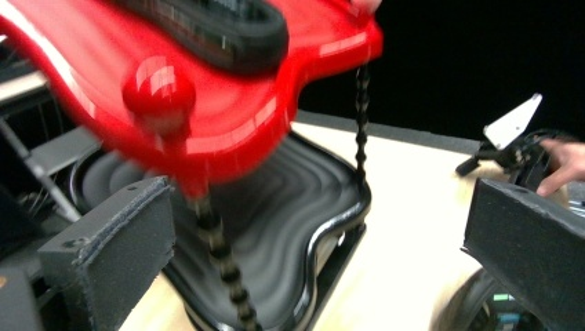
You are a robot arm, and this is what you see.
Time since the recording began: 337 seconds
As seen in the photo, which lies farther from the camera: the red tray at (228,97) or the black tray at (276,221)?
The black tray.
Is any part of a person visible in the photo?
Yes, part of a person's hand is visible.
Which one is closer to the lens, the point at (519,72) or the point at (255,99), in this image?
The point at (255,99) sits closer.
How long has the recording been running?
It has been running for 337 seconds.
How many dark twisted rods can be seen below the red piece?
Two dark twisted rods can be seen.
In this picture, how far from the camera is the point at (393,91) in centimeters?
I'd estimate 153.9 centimeters.
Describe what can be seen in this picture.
A glossy red piece with a rounded, wavy outline is held up above a black tray-like piece with a similar outline, and dark twisted rods run down between them. They are over a pale tabletop, with dark gripper jaws at the left and right edges. Part of a person's hand shows on the right, and the background is mostly dark.
